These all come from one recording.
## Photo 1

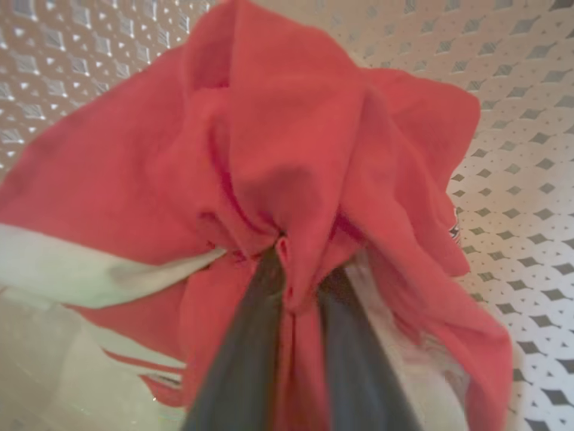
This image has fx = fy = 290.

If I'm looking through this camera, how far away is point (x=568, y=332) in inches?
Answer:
4.0 inches
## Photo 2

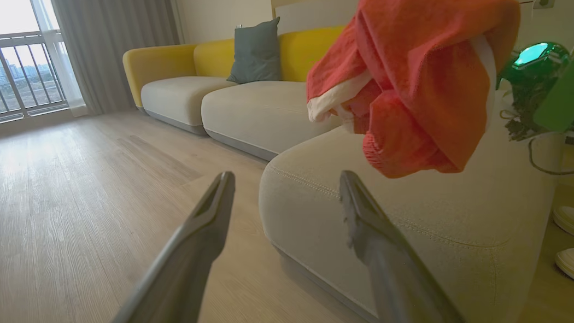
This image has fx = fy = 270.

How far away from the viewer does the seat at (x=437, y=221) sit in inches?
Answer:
16.6 inches
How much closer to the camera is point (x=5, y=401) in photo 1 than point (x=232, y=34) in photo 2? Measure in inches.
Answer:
99.2 inches
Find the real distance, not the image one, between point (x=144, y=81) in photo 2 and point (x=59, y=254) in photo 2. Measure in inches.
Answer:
79.1 inches
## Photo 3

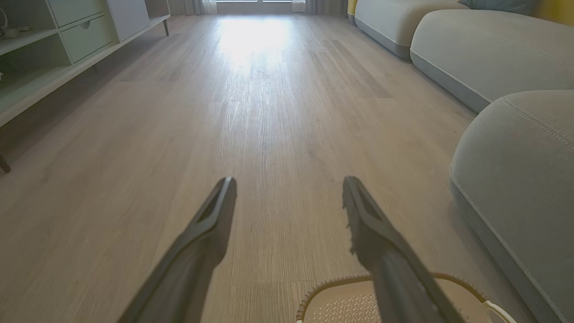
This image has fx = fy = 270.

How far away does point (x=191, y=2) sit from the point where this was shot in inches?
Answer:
118.1 inches
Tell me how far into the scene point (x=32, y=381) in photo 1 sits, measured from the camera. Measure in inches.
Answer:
5.8 inches
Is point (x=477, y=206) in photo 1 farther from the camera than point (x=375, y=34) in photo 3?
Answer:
No
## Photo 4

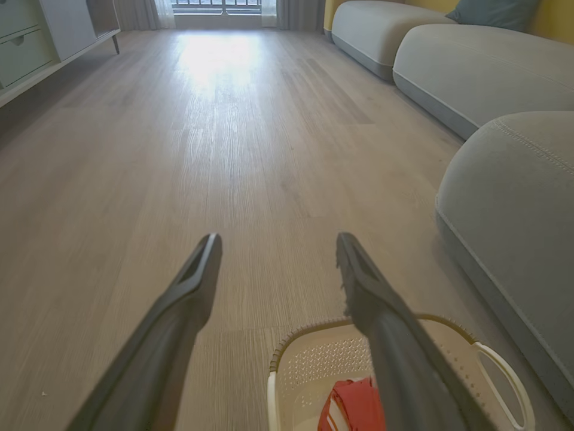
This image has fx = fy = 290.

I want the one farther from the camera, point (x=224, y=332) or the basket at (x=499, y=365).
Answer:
Point (x=224, y=332)
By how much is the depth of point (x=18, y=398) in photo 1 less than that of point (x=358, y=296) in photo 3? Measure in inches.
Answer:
11.7 inches
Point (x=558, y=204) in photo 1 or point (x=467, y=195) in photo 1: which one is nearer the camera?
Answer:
Point (x=558, y=204) in photo 1
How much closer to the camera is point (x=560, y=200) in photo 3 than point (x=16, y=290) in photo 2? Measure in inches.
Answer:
16.1 inches
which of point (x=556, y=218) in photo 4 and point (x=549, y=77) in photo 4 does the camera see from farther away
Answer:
Point (x=549, y=77) in photo 4
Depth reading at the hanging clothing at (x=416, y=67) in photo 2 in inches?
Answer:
6.5 inches
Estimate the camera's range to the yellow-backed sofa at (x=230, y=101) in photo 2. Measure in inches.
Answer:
58.5 inches
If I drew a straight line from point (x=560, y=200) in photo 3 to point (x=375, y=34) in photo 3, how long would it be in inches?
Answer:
77.7 inches
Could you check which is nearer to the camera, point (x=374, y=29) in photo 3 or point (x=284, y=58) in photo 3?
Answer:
Point (x=284, y=58) in photo 3
